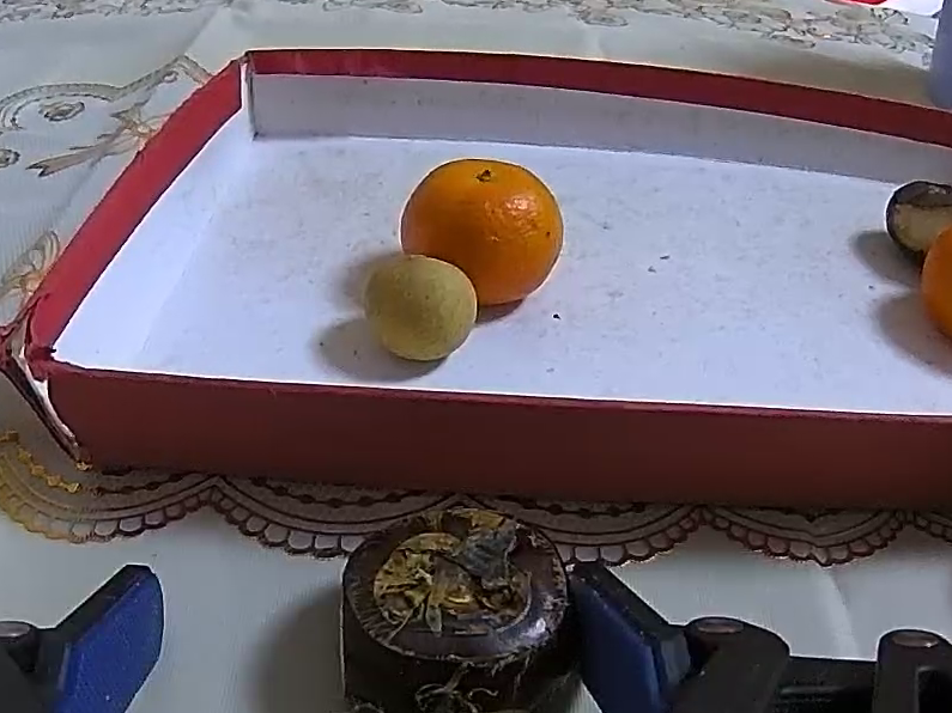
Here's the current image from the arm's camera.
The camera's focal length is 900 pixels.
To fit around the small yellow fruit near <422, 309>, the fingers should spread 2.6 centimetres.
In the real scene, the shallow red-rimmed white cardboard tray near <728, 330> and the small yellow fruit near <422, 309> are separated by 8.9 centimetres, point to point.
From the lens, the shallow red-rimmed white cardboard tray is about 23.2 centimetres away.
